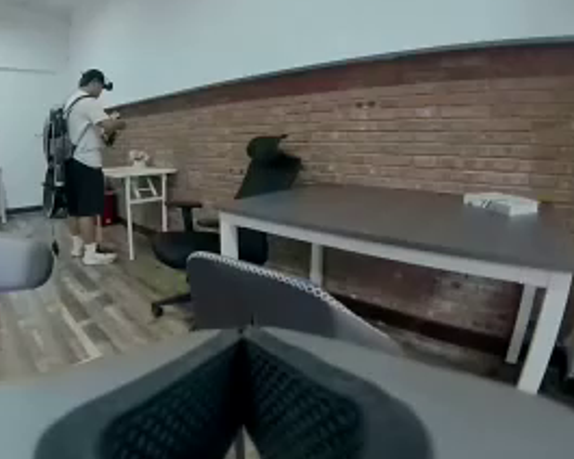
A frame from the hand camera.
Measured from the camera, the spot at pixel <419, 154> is 1.51 m away.
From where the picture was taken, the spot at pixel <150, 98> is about 2.59 m away.
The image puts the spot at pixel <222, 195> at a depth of 2.39 m.
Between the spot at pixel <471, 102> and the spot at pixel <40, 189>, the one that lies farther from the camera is the spot at pixel <40, 189>.
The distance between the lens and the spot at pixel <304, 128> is 1.86 m.
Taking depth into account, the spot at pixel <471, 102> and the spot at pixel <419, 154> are 0.34 m apart.
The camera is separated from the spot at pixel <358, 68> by 1.57 m.
